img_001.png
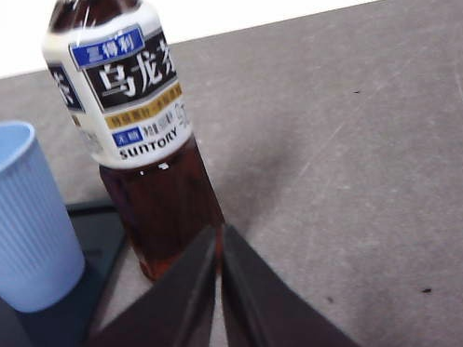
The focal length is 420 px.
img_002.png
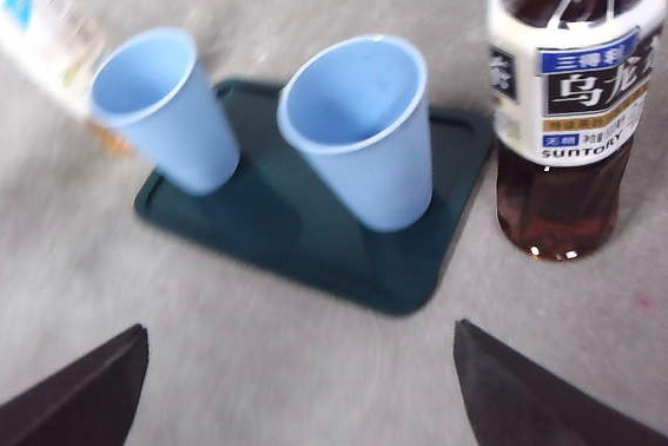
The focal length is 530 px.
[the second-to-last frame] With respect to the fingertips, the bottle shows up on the left side of the frame.
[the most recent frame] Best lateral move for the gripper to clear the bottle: left.
